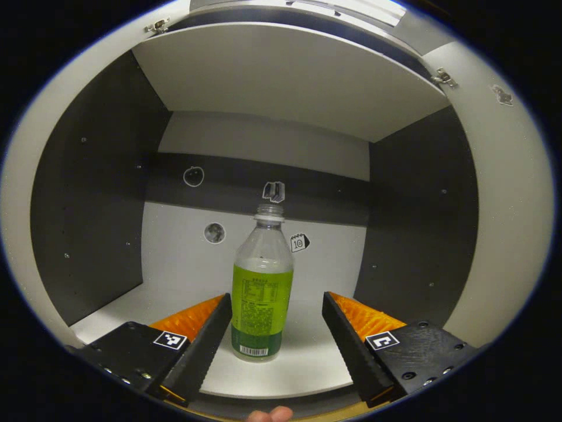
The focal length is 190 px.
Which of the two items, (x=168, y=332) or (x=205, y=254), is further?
(x=205, y=254)

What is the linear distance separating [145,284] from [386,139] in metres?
0.62

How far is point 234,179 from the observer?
335 millimetres

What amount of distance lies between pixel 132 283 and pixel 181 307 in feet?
0.36

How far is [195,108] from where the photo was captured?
1.001 ft

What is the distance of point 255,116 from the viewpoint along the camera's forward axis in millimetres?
340

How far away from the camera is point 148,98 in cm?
19.5

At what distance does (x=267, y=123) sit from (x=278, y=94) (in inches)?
3.47

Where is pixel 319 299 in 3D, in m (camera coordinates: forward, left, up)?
(0.368, -0.083, -0.220)

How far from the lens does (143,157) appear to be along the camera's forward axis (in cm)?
25.7

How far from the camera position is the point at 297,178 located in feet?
1.17

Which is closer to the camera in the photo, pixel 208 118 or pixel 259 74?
pixel 259 74

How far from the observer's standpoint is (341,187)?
0.38 m

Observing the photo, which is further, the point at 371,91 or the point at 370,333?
the point at 371,91

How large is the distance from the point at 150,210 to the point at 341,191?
1.264 ft

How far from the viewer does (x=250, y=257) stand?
15.4 centimetres

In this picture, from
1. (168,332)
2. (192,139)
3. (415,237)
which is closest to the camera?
(168,332)

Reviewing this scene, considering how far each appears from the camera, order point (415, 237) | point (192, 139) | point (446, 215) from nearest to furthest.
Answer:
point (446, 215) < point (415, 237) < point (192, 139)

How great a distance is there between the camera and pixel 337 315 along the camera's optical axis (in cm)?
10.8

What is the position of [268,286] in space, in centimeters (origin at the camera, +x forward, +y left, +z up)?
(14.4, 1.1, -7.0)

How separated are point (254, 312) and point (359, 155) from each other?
399 mm

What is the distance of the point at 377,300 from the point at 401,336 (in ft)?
0.97

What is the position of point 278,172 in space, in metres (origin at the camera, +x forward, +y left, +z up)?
(0.350, 0.004, 0.083)
